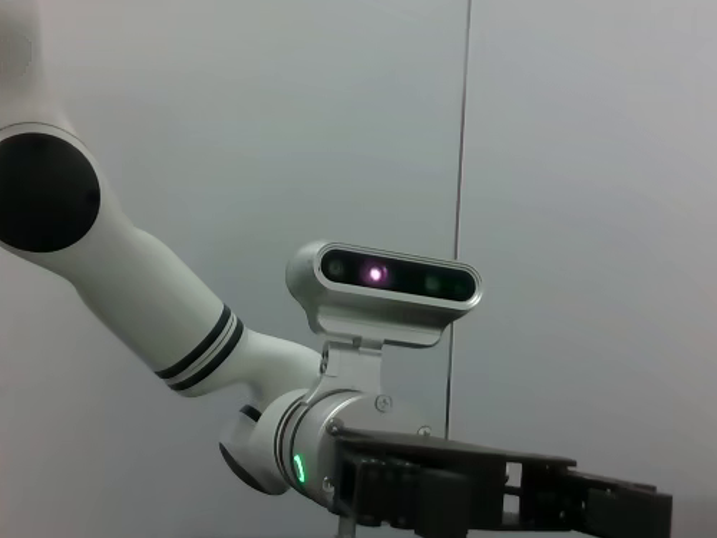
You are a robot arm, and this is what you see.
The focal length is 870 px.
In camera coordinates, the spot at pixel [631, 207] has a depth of 0.778 metres.
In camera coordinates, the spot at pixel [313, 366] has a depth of 0.504 metres.
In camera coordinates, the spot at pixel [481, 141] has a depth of 0.763 metres.
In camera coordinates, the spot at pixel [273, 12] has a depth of 0.742 metres.
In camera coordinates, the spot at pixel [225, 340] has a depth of 0.480 metres.
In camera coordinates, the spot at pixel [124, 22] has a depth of 0.734 metres.
